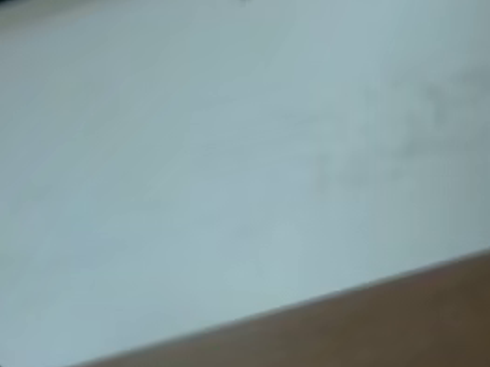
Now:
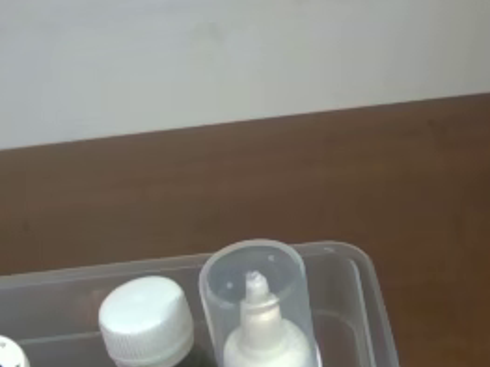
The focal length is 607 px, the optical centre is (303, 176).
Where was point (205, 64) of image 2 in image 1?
[242, 260]
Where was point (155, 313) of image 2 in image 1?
out of view
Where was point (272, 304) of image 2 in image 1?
out of view
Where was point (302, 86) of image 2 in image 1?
[333, 266]
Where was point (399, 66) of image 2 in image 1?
[420, 233]
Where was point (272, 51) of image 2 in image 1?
[301, 239]
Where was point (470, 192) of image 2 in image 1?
out of view
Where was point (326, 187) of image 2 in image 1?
out of view
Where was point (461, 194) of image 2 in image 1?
out of view
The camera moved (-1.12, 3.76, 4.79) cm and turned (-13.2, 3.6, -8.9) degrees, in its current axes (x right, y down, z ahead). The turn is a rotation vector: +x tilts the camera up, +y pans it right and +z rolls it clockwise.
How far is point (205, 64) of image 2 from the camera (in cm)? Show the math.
In image 1: (242, 260)
Lens distortion: small
Corrected for the turn = (242, 260) rotated by (13.2, -3.6, 8.9) degrees = (202, 107)
Shift in y = 107 - 64 = 43 px
Pixels from centre = 107 - 176 = -69 px
Depth = (focal length · move down - pixels from centre · move ahead) / shift = (607 · 3.76 - (-69) · 4.79) / 43 = (2282.32 - (-330.51)) / 43 = 2612.83 / 43 = 60.8 cm
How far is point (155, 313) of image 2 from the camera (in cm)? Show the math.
In image 1: out of view, so can't triangulate
Depth by eye ≈ 20.2 cm
